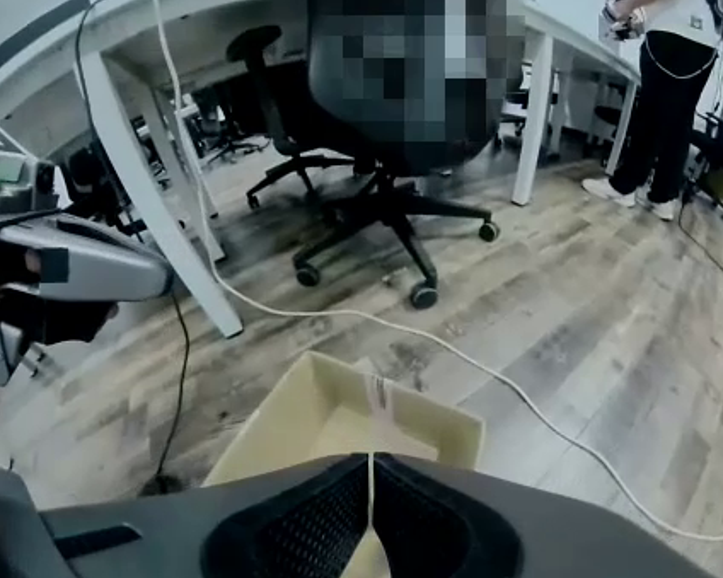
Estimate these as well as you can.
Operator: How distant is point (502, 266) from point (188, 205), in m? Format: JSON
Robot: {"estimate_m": 1.087}
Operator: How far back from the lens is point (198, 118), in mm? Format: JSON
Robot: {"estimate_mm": 2340}
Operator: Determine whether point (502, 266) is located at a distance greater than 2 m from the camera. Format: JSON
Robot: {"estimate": false}
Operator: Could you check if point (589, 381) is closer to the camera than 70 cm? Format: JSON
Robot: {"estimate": true}
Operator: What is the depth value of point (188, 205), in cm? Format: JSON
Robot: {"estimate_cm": 84.9}
